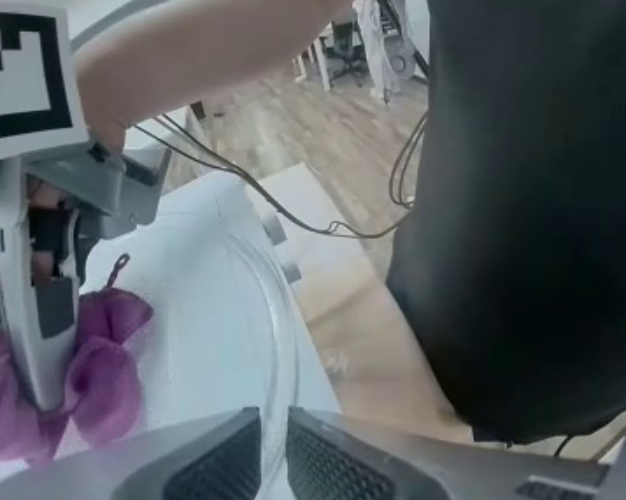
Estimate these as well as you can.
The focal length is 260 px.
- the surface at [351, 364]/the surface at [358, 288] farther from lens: surface at [358, 288]
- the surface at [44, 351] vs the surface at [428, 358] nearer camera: surface at [44, 351]
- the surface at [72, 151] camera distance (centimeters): 8.3
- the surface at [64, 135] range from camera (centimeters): 7.5
